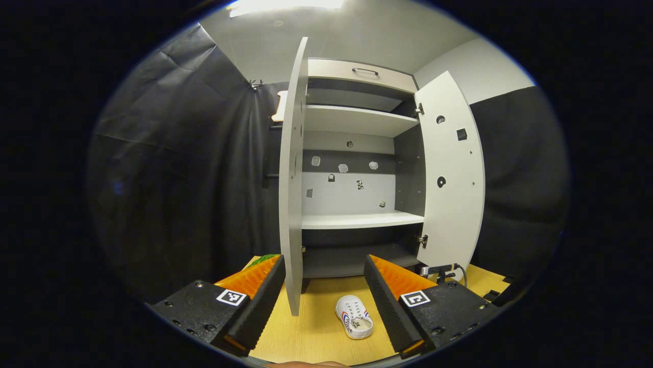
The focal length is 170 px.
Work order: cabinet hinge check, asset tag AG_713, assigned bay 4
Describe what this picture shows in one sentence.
A wide-angle view shows two black and orange gripper fingers in front of an open white and grey cabinet with empty shelves, with a small white shoe on the wooden surface before it.
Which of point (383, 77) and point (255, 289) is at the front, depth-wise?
Point (255, 289).
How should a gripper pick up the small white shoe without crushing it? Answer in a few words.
Grip its sides gently.
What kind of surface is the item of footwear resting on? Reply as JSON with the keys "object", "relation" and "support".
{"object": "white shoe", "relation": "on", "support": "yellow wooden surface"}
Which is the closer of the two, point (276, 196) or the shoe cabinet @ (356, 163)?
The shoe cabinet @ (356, 163).
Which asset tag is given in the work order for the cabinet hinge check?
The asset tag is AG_713.
